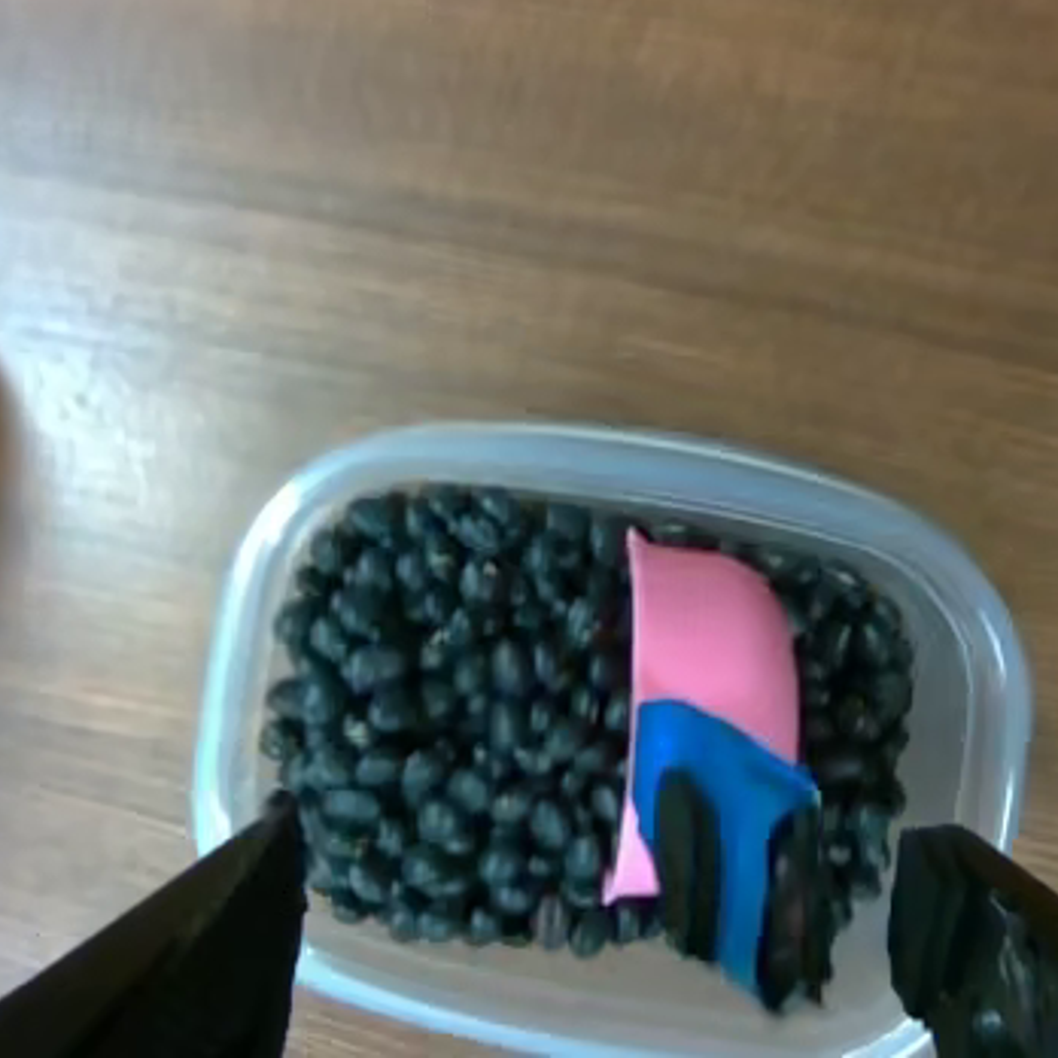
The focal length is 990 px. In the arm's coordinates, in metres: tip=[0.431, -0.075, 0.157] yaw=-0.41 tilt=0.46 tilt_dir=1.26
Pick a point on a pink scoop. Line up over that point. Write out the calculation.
Pink scoop: at (697, 679)
Going straight down, the gripper lands at: (638, 712)
Offset right in the picture ~ 0.011 m
Offset up in the picture ~ 0.006 m
Picture right, in the arm's axes = (cos(yaw), sin(yaw)) = (cos(-0.41), sin(-0.41)) = (0.917, -0.399)
Picture up, in the arm's axes = (-sin(yaw), cos(yaw)) = (0.399, 0.917)
Move = offset right * picture right + offset up * picture up = 0.011 * (0.917, -0.399) + 0.006 * (0.399, 0.917) = (0.012, 0.001) m
New position = tip + move = (0.431, -0.075) + (0.012, 0.001) = (0.443, -0.074) m
Length of the move = sqrt(0.012**2 + 0.001**2) = 0.012 m
Lined up to begin with (within 0.02 m)? 0.012 < 0.02, so yes
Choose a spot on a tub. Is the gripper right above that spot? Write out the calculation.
Tub: at (560, 448)
Going straight down, the gripper lands at: (638, 712)
Offset right in the picture ~ -0.016 m
Offset up in the picture ~ 0.050 m
Picture right, in the arm's axes = (cos(yaw), sin(yaw)) = (cos(-0.41), sin(-0.41)) = (0.917, -0.399)
Picture up, in the arm's axes = (-sin(yaw), cos(yaw)) = (0.399, 0.917)
Move = offset right * picture right + offset up * picture up = -0.016 * (0.917, -0.399) + 0.050 * (0.399, 0.917) = (0.005, 0.052) m
New position = tip + move = (0.431, -0.075) + (0.005, 0.052) = (0.436, -0.023) m
Length of the move = sqrt(0.005**2 + 0.052**2) = 0.052 m
Lined up (within 0.02 m)? 0.052 >= 0.02, so no
